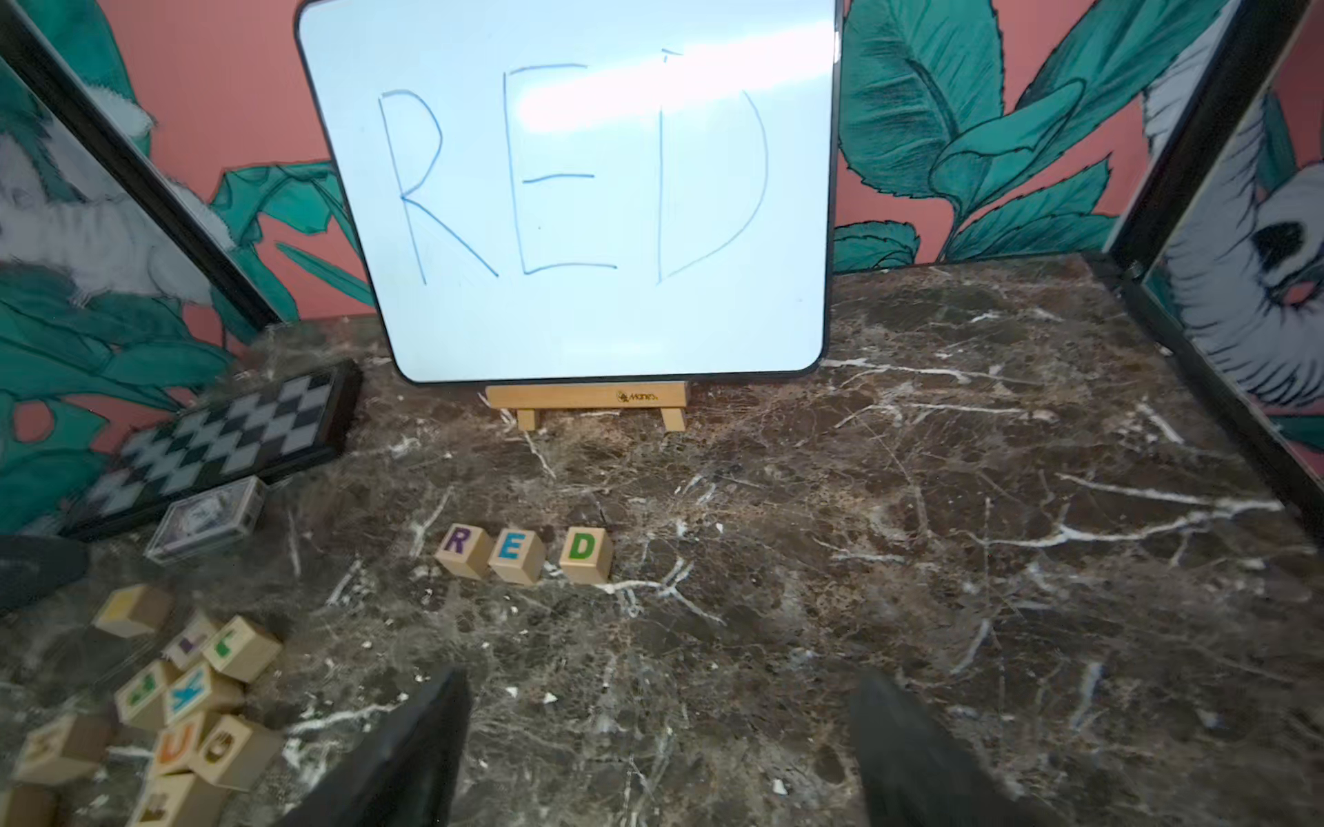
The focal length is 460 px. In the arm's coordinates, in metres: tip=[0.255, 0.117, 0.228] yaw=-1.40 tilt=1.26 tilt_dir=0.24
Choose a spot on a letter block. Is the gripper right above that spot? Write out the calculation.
Letter block: pixel (586, 555)
Where the gripper would land: below the image
Gap right in the image ≈ -0.096 m
Gap up in the image ≈ 0.151 m
Image right, in the arm's axes = (cos(yaw), sin(yaw)) = (cos(-1.40), sin(-1.40)) = (0.170, -0.985)
Image up, in the arm's axes = (-sin(yaw), cos(yaw)) = (0.985, 0.170)
Move = gap right * image right + gap up * image up = -0.096 * (0.170, -0.985) + 0.151 * (0.985, 0.170) = (0.132, 0.120) m
New position = tip + move = (0.255, 0.117) + (0.132, 0.120) = (0.387, 0.237) m
Length of the move = sqrt(0.132^2 + 0.120^2) = 0.178 m
Lined up (within 0.02 m)? 0.178 >= 0.02, so no
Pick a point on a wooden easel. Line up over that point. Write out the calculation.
Wooden easel: pixel (614, 394)
Where the gripper would land: below the image
Gap right in the image ≈ -0.077 m
Gap up in the image ≈ 0.289 m
Image right, in the arm's axes = (cos(yaw), sin(yaw)) = (cos(-1.40), sin(-1.40)) = (0.170, -0.985)
Image up, in the arm's axes = (-sin(yaw), cos(yaw)) = (0.985, 0.170)
Move = gap right * image right + gap up * image up = -0.077 * (0.170, -0.985) + 0.289 * (0.985, 0.170) = (0.272, 0.125) m
New position = tip + move = (0.255, 0.117) + (0.272, 0.125) = (0.527, 0.242) m
Length of the move = sqrt(0.272^2 + 0.125^2) = 0.299 m
Lined up before moving (within 0.02 m)? 0.299 >= 0.02, so no
